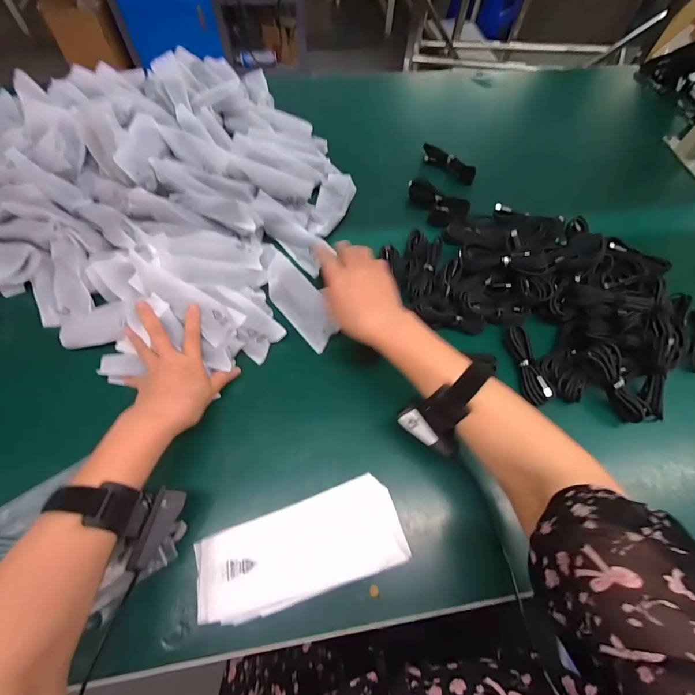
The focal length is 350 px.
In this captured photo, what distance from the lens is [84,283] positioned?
47.6 centimetres

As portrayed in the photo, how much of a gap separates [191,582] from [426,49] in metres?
2.50

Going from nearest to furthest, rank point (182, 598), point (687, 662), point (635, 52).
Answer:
point (687, 662) < point (182, 598) < point (635, 52)

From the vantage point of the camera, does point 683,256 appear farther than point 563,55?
No

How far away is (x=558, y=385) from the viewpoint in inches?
18.01

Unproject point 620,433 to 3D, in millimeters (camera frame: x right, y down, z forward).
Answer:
(346, 109, 446)

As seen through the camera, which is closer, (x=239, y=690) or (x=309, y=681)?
(x=309, y=681)

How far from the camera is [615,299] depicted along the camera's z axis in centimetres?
46.4

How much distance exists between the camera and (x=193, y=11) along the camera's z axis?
1.57 meters

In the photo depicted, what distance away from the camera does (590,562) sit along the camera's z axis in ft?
0.76

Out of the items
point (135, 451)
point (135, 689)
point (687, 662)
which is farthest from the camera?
point (135, 689)

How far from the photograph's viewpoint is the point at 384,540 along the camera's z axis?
14.63 inches

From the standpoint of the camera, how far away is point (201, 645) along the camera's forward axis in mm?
330

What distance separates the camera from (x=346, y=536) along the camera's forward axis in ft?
1.22

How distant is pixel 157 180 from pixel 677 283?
41.41 inches

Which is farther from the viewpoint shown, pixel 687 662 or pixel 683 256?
pixel 683 256

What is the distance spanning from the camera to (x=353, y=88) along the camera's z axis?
1.65 metres

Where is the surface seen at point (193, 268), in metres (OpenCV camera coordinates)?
(-0.200, -0.103, 0.456)

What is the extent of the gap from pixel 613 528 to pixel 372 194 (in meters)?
2.07

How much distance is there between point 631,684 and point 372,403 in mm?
301

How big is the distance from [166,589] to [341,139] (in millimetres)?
1943

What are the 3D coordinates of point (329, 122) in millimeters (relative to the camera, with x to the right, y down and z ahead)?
(-89, -1096, 1715)

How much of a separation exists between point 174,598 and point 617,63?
2.77 m
